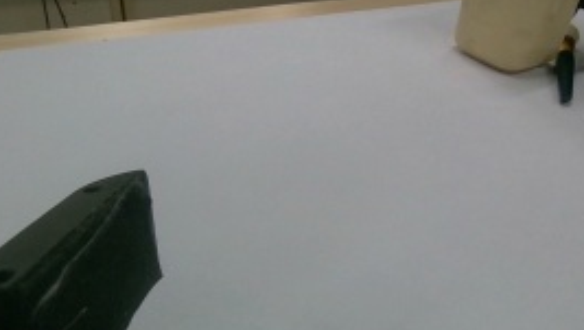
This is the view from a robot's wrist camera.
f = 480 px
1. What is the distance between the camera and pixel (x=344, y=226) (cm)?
I'd estimate 24.7 cm.
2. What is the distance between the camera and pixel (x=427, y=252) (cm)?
I'd estimate 23.5 cm.
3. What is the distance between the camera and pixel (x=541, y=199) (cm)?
I'd estimate 27.3 cm.
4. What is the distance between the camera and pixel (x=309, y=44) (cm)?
I'd estimate 44.3 cm.
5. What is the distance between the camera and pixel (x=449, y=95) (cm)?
I'd estimate 37.7 cm.
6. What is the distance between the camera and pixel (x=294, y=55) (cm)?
I'd estimate 41.9 cm.
